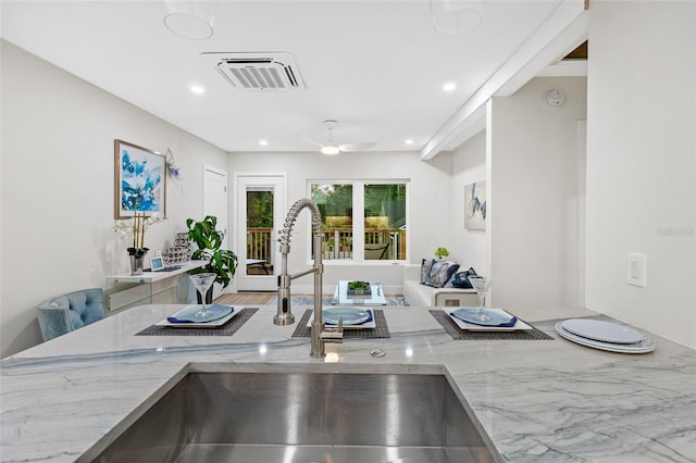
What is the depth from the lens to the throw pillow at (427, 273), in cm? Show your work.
Opposite edges: (429, 259), (424, 285)
Real size parallel to the image plane ≈ 36.0 cm
Apparent size = √((429 - 424)² + (285 - 259)²) = 26 px
Focal length ≈ 350 px
Distance from the camera = focal length × real size / apparent size = 350 × 36.0 / 26 = 484.6 cm
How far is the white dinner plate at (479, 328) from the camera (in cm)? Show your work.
Opposite edges: (443, 309), (532, 328)
Real size parallel to the image plane ≈ 30.9 cm
Apparent size = √((532 - 443)² + (328 - 309)²) = 91 px
Distance from the camera = focal length × real size / apparent size = 350 × 30.9 / 91 = 118.8 cm
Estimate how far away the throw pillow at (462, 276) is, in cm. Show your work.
Opposite edges: (446, 286), (477, 275)
Real size parallel to the image plane ≈ 35.2 cm
Apparent size = √((477 - 446)² + (286 - 275)²) = 33 px
Distance from the camera = focal length × real size / apparent size = 350 × 35.2 / 33 = 373.3 cm
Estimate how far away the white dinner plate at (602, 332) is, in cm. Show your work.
Opposite edges: (560, 324), (643, 338)
Real size parallel to the image plane ≈ 26.9 cm
Apparent size = √((643 - 560)² + (338 - 324)²) = 84 px
Distance from the camera = focal length × real size / apparent size = 350 × 26.9 / 84 = 112.1 cm
